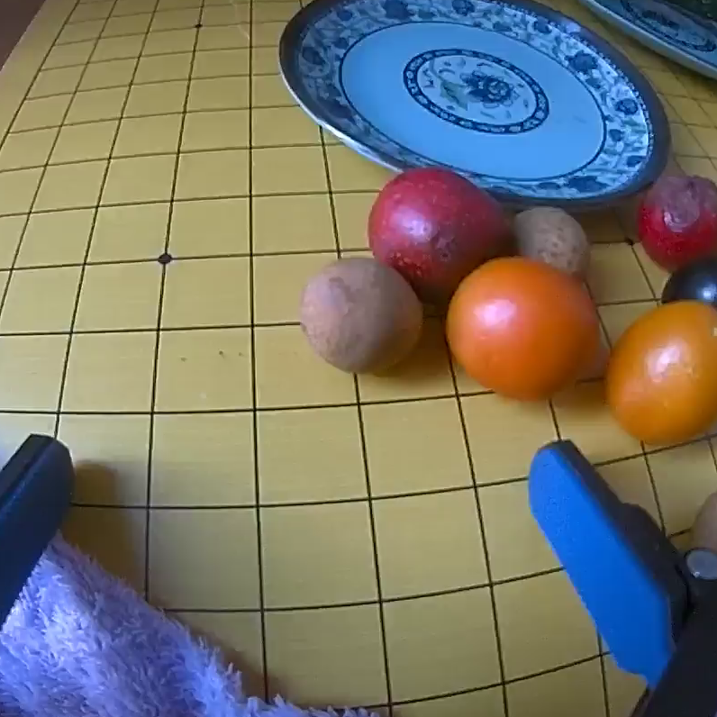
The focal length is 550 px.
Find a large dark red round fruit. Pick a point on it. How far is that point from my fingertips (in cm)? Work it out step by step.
Where the fingertips would meet: pixel (297, 427), depth ≈ 13.1 cm
Large dark red round fruit: pixel (435, 231), depth ≈ 11.8 cm
Forward = object depth − fingertip depth = 11.8 − 13.1 = -1.3 cm
Right of the fingertips ≈ 3.0 cm
Down from the fingertips ≈ -4.6 cm
Straight-line distance = √(forward² + right² + down²) = √((-1.3)² + 3.0² + (-4.6)²) = 5.6 cm
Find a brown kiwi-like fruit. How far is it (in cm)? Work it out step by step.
Position in the image: (360, 313)
Edges: (330, 264), (390, 367)
Span in the image = √((390 − 330)² + (367 − 264)²) = 119 px
Physical span ≈ 2.5 cm
Distance from the camera = focal length × physical span ÷ span in the image = 550 × 2.5 ÷ 119 = 11.6 cm
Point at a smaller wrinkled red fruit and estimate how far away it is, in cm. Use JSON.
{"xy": [683, 222], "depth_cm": 12.8}
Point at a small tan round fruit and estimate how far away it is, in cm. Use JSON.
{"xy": [554, 241], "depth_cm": 12.4}
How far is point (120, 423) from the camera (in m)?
0.119
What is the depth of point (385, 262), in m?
0.127
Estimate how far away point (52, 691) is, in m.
0.076
